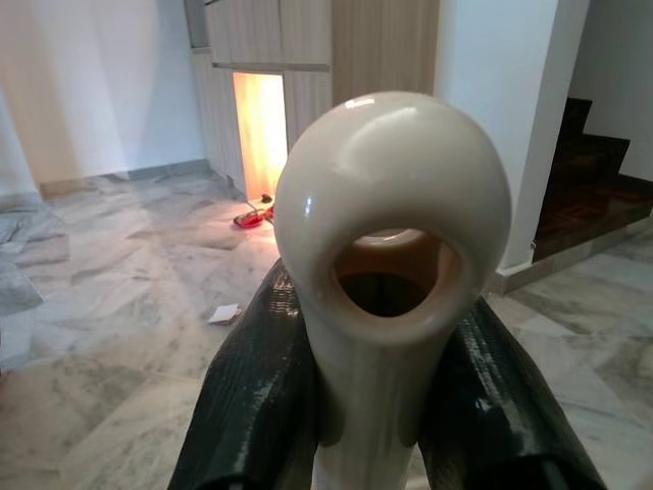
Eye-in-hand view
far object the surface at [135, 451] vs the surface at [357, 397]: The surface at [135, 451]
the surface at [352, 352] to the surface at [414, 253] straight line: 1.8 cm
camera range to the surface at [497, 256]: 6.2 cm
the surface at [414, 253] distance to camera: 6.4 cm
